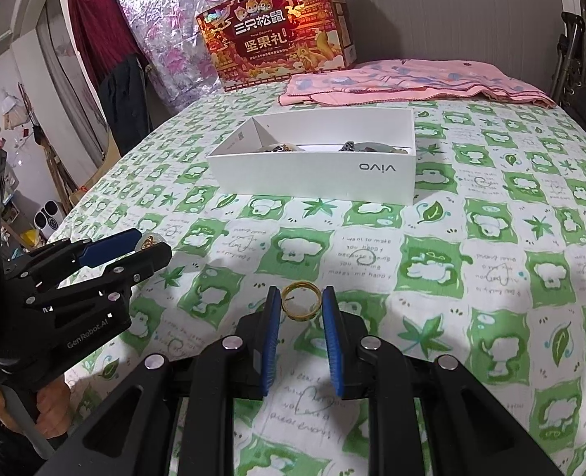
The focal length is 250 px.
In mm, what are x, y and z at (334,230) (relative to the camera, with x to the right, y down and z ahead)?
(30, -6, 182)

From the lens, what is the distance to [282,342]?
13.5 cm

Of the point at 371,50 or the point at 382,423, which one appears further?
the point at 371,50

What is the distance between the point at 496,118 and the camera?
238 millimetres

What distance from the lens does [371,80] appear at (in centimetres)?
38.2

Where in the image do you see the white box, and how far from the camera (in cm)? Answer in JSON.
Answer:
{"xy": [315, 177], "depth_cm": 19.6}

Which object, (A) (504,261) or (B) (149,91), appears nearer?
(A) (504,261)

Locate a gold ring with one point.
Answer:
[301, 301]

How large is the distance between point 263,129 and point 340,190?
0.482 feet

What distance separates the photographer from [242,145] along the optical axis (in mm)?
269

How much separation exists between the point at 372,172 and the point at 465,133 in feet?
0.559

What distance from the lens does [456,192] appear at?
0.572ft

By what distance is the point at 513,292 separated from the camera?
0.108 meters

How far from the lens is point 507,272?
0.118 metres

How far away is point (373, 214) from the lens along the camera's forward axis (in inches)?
7.23

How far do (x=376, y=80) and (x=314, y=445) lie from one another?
497 millimetres

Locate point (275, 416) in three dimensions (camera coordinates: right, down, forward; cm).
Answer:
(-1.0, 9.1, 10.6)

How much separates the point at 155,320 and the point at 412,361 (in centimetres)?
17.3

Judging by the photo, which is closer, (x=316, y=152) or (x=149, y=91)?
(x=316, y=152)
